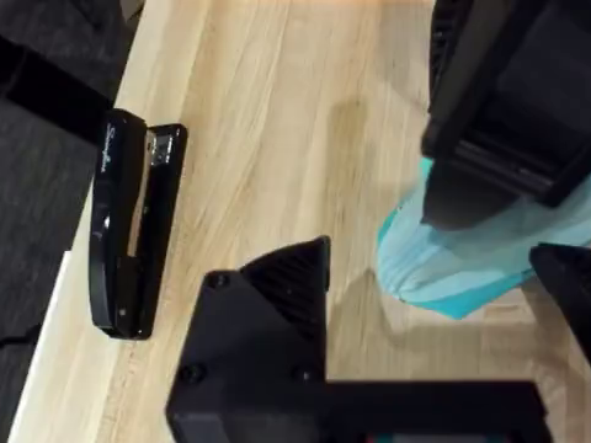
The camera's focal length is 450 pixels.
[request] In the real world, how long is the black stapler?
(A) 17 cm
(B) 7 cm
(C) 10 cm
(D) 4 cm
[reply] A
[request] Where along the depth axis is the black stapler, counting from the camera?
(A) 70 cm
(B) 35 cm
[reply] B
[request] Is the black stapler small enough across to fit a 10 cm opening?
(A) Yes
(B) No
[reply] A
